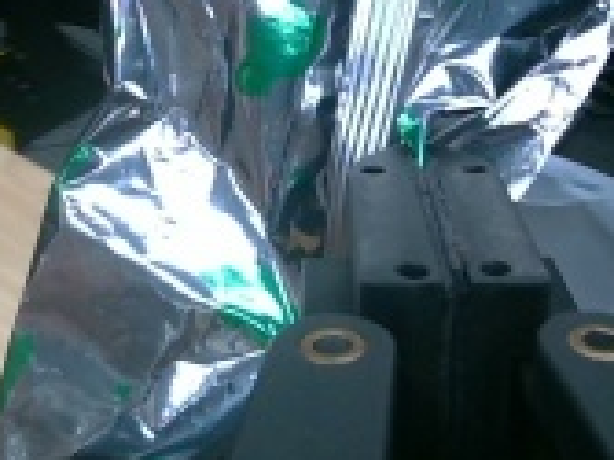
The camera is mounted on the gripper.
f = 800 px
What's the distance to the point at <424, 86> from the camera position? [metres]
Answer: I'd estimate 0.127 m.
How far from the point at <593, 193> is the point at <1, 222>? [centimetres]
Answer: Just about 47.4 cm.
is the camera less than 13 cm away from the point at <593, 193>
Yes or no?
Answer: no
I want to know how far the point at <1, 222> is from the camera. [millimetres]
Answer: The point at <1, 222> sits about 626 mm away.
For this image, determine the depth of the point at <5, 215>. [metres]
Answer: That's 0.633 m.
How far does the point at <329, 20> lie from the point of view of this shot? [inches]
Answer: It's about 5.0 in away.
